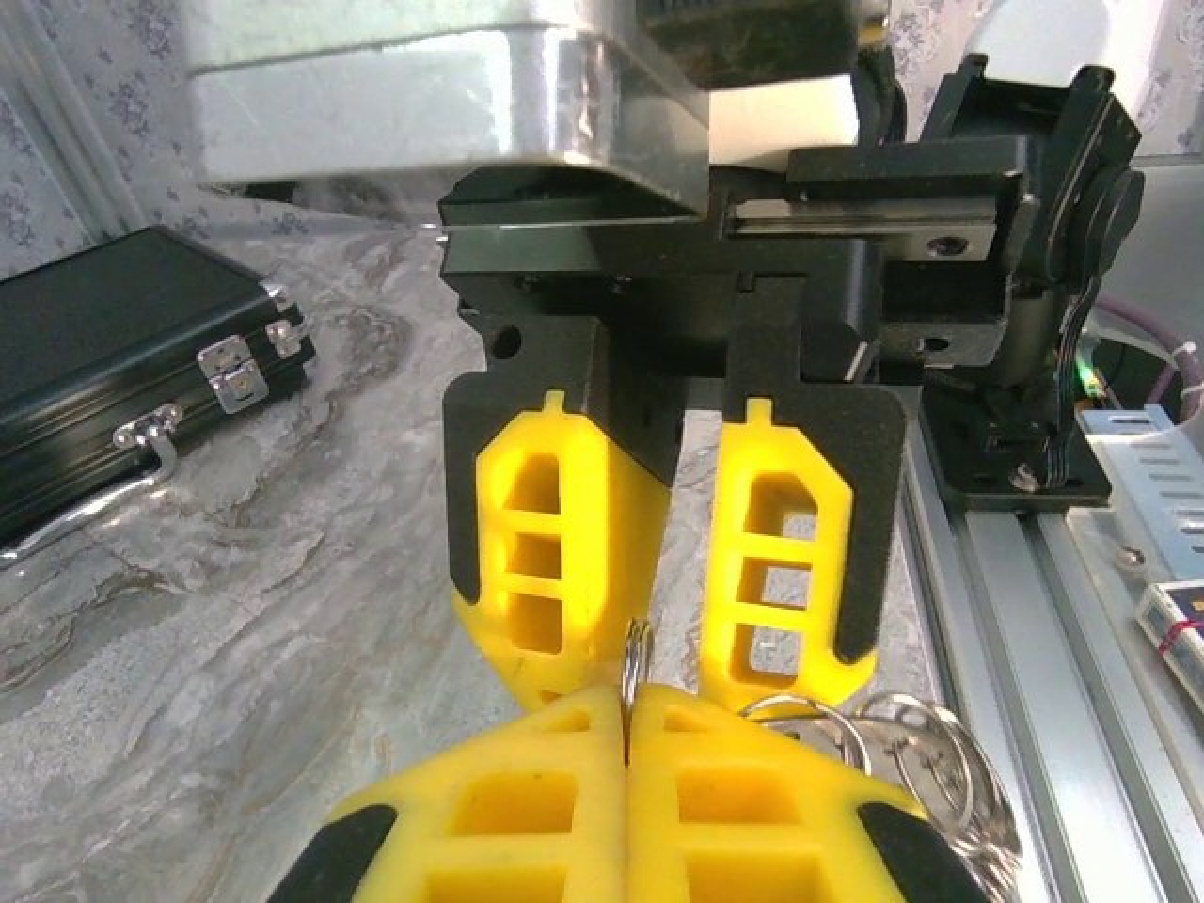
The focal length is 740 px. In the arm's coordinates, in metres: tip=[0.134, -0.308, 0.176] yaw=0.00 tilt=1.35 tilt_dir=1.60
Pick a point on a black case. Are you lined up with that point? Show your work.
Black case: at (126, 328)
Spot straight below the gripper: below the picture
Offset right in the picture ~ -0.283 m
Offset up in the picture ~ 0.306 m
Picture right, in the arm's axes = (cos(yaw), sin(yaw)) = (cos(0.00), sin(0.00)) = (1.000, 0.000)
Picture up, in the arm's axes = (-sin(yaw), cos(yaw)) = (0.000, 1.000)
Move = offset right * picture right + offset up * picture up = -0.283 * (1.000, 0.000) + 0.306 * (0.000, 1.000) = (-0.283, 0.306) m
New position = tip + move = (0.134, -0.308) + (-0.283, 0.306) = (-0.149, -0.002) m
Length of the move = sqrt((-0.283)**2 + 0.306**2) = 0.417 m
Lined up (within 0.02 m)? 0.417 >= 0.02, so no
